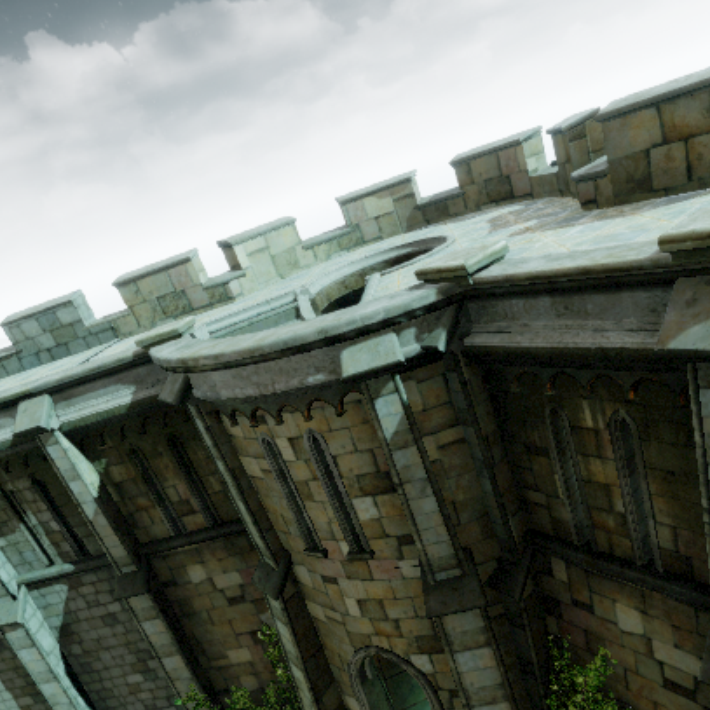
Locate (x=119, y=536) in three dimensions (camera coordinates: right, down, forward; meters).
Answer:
(-5.48, 4.26, 12.92)

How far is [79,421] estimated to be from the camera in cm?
1219

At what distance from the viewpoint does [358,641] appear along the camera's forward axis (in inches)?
416

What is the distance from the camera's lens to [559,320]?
6.82 metres

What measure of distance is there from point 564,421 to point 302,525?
5162 millimetres

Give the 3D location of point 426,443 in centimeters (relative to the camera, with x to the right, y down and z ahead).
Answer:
(113, 142, 865)

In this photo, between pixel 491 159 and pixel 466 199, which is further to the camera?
pixel 466 199

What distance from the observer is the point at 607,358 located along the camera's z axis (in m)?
6.26

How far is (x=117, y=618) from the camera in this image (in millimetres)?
14085

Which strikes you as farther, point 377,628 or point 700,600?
point 377,628

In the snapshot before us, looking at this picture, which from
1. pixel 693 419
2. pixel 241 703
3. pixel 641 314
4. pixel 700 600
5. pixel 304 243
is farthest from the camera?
pixel 304 243

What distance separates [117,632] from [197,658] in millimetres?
2192

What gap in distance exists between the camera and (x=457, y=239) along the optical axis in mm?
11960

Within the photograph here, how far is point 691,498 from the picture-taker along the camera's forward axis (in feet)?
21.4

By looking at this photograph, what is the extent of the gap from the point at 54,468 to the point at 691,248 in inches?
500

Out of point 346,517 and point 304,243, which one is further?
point 304,243

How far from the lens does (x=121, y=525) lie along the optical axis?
515 inches

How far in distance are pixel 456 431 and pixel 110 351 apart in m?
9.58

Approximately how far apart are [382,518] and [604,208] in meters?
6.52

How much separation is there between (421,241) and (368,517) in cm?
711

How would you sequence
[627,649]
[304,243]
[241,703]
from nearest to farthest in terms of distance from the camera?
[627,649]
[241,703]
[304,243]

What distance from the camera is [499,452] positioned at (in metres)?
8.62

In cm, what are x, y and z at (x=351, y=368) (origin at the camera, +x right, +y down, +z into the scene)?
(-4, 22, 772)
